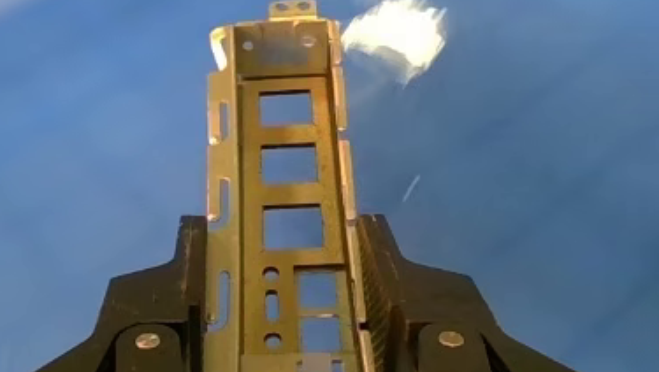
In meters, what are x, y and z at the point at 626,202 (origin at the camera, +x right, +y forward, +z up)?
(0.085, 0.232, -0.005)

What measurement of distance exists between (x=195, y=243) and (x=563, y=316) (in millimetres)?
105

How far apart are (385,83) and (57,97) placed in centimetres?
11.2

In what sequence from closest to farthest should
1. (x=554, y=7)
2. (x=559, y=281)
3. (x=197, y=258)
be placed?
(x=197, y=258), (x=559, y=281), (x=554, y=7)

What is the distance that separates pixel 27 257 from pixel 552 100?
173 mm

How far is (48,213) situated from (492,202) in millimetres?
132

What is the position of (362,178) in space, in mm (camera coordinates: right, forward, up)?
(9, 236, 2)

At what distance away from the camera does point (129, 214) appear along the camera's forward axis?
0.224 meters

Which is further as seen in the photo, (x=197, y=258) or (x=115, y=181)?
(x=115, y=181)

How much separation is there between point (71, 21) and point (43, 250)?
0.349 ft

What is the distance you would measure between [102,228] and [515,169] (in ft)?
0.412

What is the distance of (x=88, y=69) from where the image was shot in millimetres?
265

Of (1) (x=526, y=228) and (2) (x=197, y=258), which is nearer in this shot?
(2) (x=197, y=258)

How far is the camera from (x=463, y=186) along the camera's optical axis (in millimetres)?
235

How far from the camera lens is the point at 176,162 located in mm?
239

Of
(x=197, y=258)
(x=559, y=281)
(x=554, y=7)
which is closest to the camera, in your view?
(x=197, y=258)

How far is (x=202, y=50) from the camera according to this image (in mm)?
274

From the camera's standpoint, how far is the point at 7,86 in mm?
258

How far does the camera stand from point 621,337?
0.662ft

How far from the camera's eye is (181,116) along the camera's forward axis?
0.252 meters

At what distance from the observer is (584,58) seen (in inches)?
10.82

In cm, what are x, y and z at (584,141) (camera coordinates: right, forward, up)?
(7.8, 24.9, 1.3)

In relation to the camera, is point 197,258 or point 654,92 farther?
point 654,92
